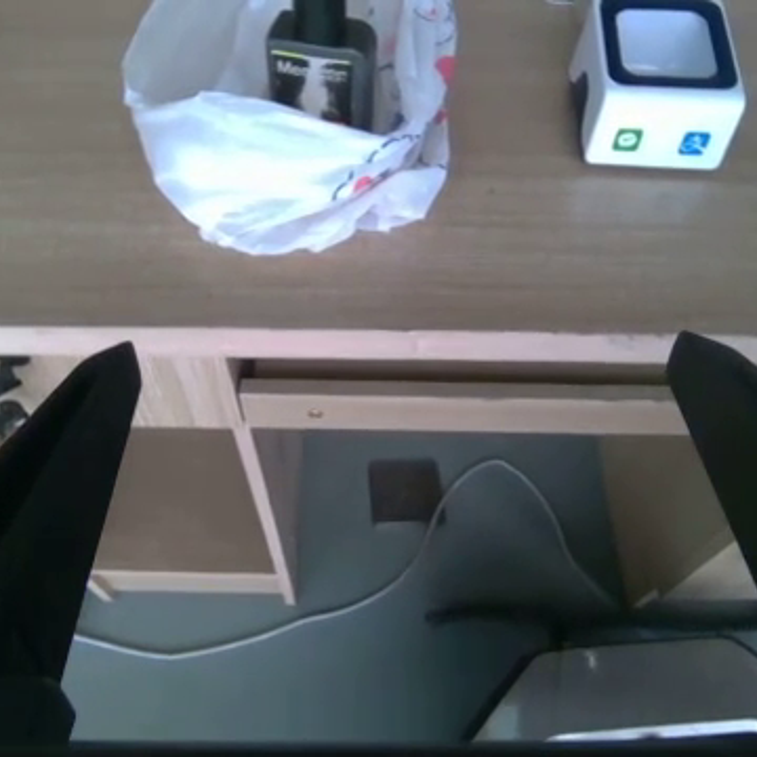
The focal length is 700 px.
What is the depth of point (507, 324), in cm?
40.5
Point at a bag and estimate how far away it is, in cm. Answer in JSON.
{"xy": [282, 179], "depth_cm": 39.9}
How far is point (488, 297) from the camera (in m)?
0.417
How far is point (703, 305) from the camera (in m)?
0.412
